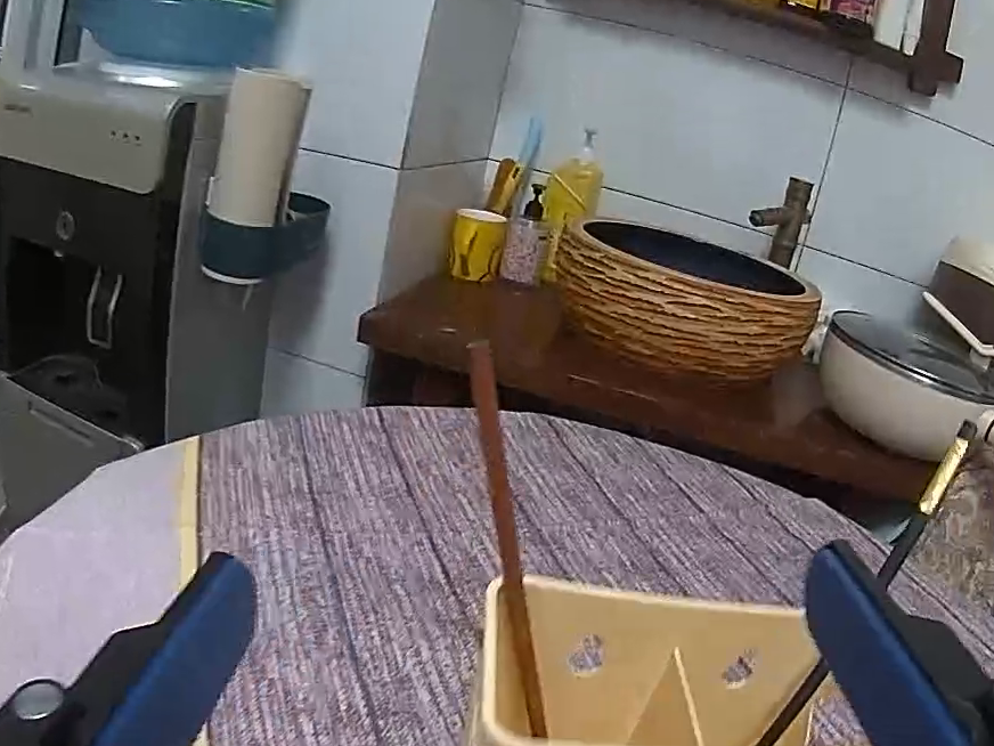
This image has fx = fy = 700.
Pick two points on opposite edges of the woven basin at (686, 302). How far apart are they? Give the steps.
Real span ≈ 34.7 cm
Edges: (554, 271), (805, 343)
Apparent span = √((805 − 554)² + (343 − 271)²) = 261 px
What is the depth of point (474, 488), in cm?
54.2
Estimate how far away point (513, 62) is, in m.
1.167
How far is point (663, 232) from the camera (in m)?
1.098
